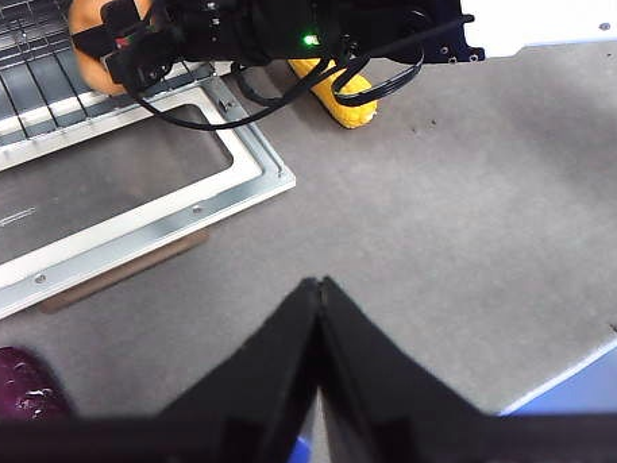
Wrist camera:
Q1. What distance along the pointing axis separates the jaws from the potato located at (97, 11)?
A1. 37.6 centimeters

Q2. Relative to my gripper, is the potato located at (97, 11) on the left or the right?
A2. left

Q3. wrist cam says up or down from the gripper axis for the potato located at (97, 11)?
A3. up

